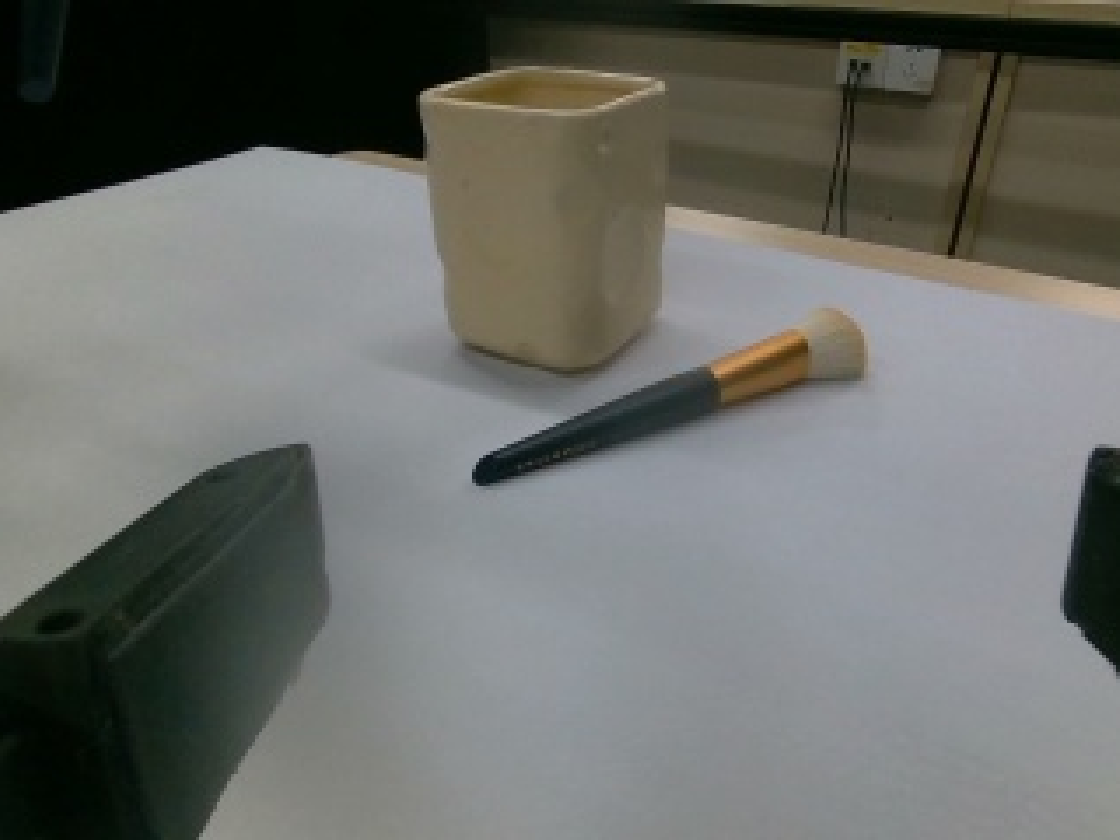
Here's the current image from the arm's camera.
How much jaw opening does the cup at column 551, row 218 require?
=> 0.095 metres
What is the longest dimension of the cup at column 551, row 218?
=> 0.136 metres
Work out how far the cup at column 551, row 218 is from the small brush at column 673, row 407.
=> 0.084 metres
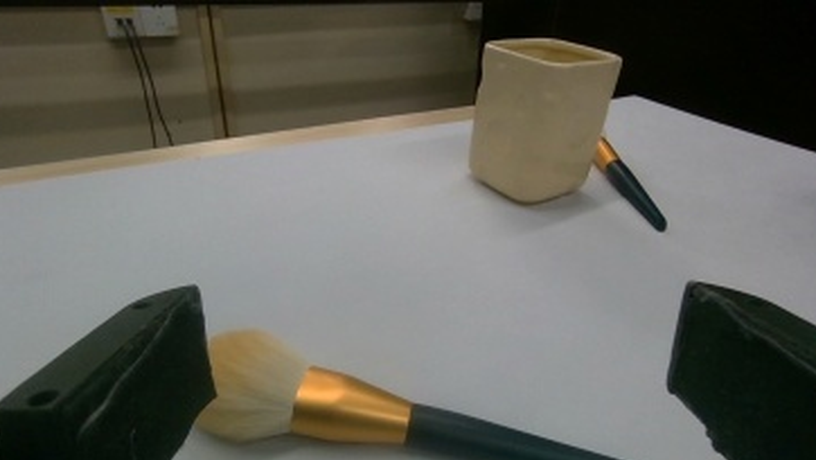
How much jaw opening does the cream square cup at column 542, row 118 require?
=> 0.100 metres
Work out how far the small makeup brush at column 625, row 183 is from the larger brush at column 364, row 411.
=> 0.329 metres
